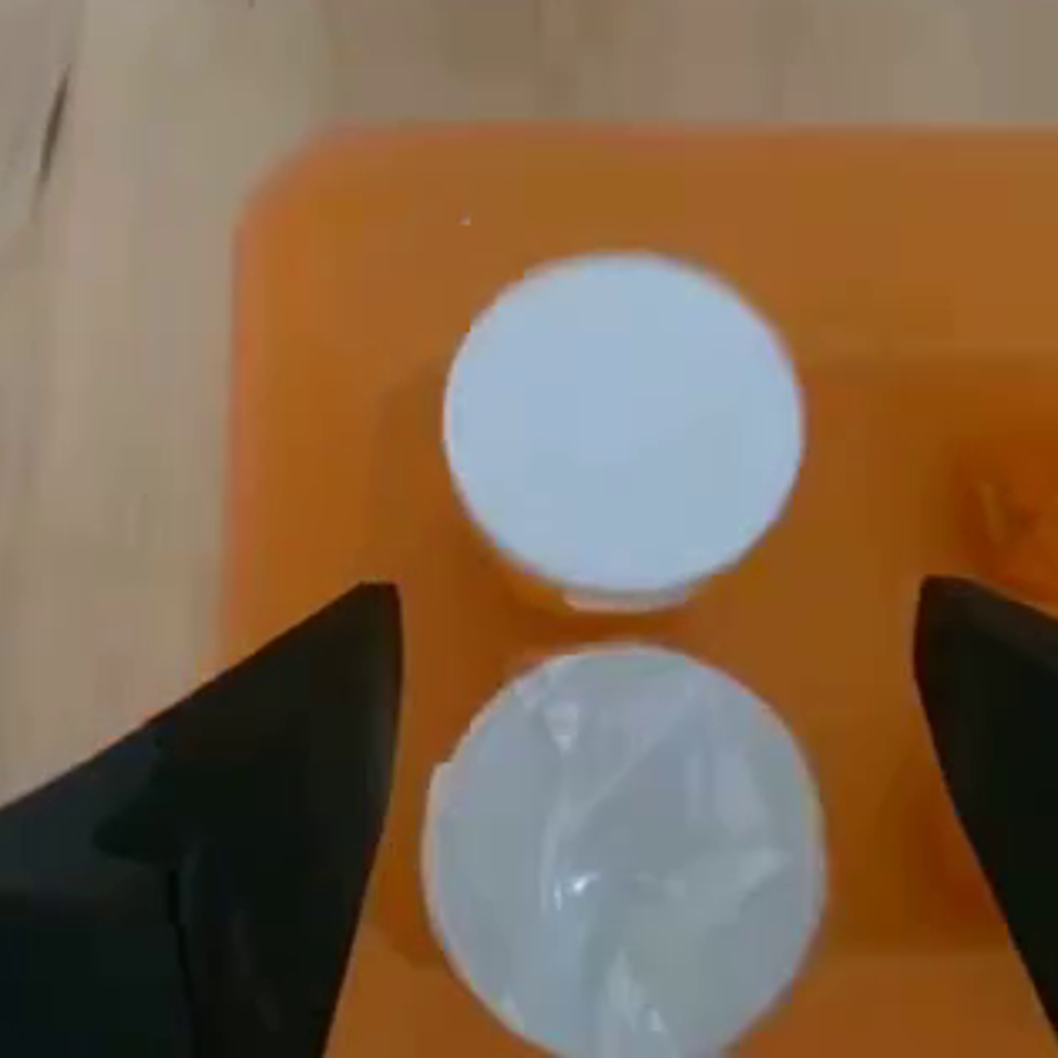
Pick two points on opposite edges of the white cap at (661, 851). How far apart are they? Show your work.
Real size ≈ 4.3 cm
Edge pixels: (424, 851), (821, 851)
Size in the image = 821 − 424 = 397 px
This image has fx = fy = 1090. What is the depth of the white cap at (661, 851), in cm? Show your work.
Depth = focal length × real size ÷ size in the image = 1090 × 4.3 ÷ 397 = 11.8 cm
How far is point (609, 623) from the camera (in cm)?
19.0
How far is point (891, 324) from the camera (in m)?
0.210
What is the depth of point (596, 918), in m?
0.114
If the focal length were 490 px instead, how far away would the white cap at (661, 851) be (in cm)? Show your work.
Depth = focal length × real size ÷ size in the image = 490 × 4.3 ÷ 397 = 5.3 cm
